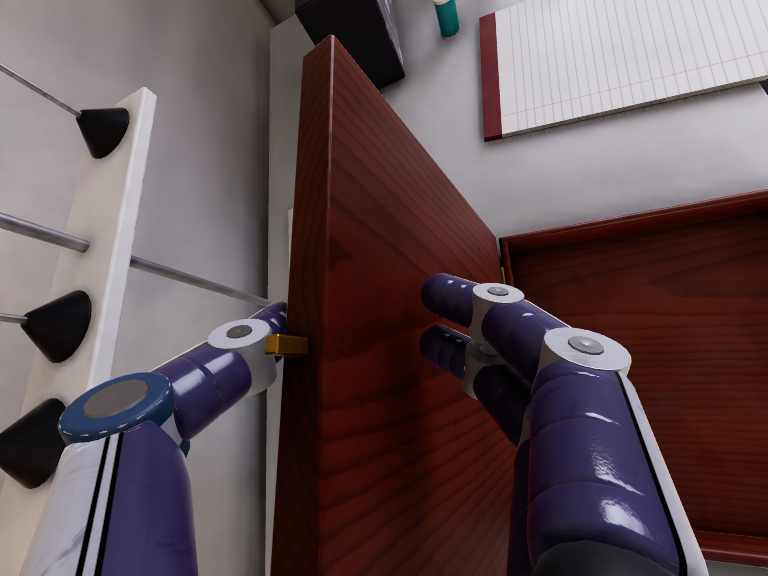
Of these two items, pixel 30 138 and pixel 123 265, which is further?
pixel 30 138

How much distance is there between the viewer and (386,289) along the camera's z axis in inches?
5.29

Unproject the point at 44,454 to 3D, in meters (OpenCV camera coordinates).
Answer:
(-0.160, 0.078, 0.150)

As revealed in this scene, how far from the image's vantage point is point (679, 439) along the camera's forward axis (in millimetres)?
265

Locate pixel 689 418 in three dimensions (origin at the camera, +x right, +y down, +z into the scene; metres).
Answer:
(0.256, 0.109, 0.266)

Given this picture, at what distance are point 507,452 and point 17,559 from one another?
269 millimetres

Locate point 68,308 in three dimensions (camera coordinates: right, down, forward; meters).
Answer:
(-0.171, 0.011, 0.172)

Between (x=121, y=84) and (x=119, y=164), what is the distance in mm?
274

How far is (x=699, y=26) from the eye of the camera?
13.63 inches

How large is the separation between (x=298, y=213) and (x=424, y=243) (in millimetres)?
78

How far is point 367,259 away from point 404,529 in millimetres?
99

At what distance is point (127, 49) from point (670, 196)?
2.126 ft

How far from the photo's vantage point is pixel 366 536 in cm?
9.8

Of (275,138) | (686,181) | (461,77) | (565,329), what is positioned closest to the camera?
(565,329)

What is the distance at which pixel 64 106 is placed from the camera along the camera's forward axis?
0.666ft

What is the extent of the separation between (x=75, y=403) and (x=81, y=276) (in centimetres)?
16.7

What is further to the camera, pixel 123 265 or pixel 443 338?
pixel 123 265

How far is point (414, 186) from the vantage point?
0.591ft

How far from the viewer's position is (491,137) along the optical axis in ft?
1.340

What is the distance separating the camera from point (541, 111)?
0.390m

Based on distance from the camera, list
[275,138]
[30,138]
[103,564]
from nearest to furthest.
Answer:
[103,564]
[30,138]
[275,138]

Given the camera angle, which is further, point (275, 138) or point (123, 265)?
point (275, 138)

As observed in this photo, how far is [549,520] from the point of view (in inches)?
1.65
